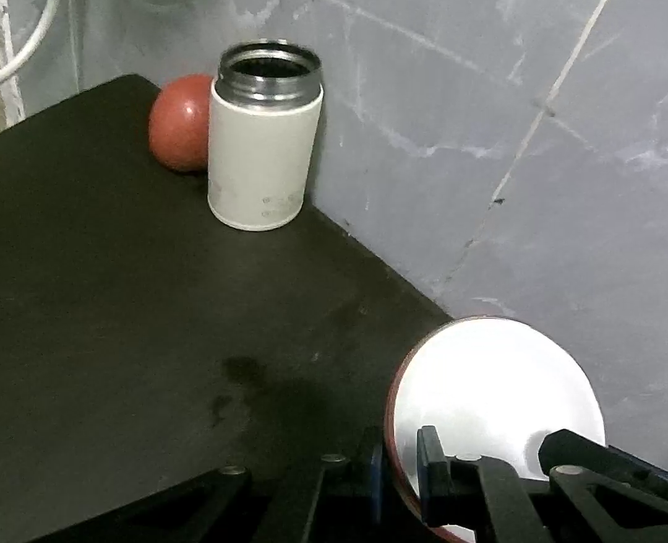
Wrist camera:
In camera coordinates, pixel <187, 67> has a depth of 0.360m.
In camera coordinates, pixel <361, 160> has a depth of 0.279m.
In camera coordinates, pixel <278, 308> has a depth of 0.268m.
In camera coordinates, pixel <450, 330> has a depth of 0.165m.
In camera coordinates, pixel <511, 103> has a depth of 0.192m.
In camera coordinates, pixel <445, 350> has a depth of 0.164m.
